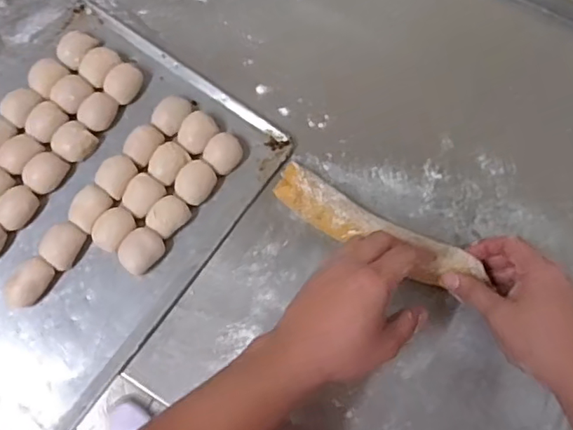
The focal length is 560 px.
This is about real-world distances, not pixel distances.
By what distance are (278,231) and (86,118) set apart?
25.1cm

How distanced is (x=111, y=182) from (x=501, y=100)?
0.514m

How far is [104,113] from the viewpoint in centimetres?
61.5

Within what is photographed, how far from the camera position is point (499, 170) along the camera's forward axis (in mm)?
637

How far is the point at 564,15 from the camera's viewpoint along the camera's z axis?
69.2cm

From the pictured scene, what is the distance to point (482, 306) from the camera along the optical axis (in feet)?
1.699

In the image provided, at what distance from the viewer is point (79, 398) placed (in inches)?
21.63

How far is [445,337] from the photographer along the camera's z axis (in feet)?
1.921

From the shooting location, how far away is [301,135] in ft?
2.091

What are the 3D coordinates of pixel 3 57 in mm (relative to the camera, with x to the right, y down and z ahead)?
(-346, -192, 639)

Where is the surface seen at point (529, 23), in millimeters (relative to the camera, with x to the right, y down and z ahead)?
(298, -239, 714)

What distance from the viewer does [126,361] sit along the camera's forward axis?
55.8cm

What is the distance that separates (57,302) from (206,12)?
1.268ft

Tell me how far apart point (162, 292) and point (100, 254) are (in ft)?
0.266

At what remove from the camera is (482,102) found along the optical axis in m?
0.772

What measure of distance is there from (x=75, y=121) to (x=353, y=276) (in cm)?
35.7

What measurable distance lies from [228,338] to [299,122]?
252 mm

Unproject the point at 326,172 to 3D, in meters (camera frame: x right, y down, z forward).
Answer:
(0.041, -0.048, 0.626)
